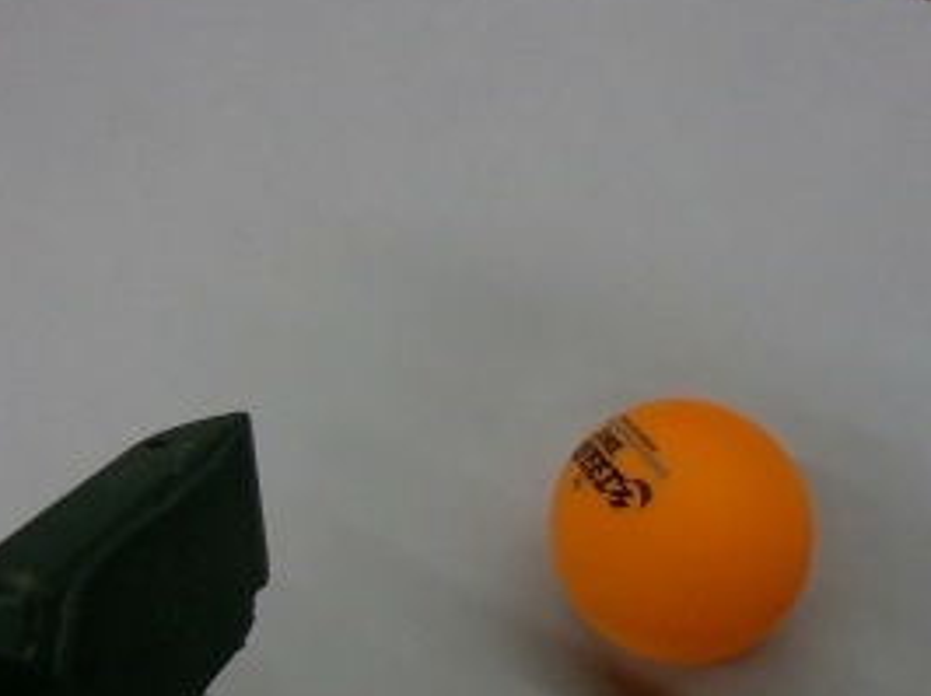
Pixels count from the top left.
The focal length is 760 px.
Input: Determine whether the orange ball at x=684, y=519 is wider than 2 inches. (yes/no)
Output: No.
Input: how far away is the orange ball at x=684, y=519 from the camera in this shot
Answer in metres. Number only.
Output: 0.101
